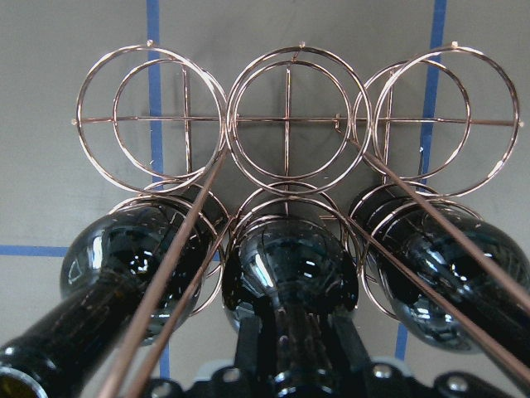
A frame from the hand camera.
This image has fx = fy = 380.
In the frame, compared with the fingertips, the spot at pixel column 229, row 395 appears lower.
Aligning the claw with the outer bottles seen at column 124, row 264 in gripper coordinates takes 77 mm left and 27 mm up.
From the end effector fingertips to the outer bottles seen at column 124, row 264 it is 84 mm.
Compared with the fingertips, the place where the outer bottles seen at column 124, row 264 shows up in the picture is higher.
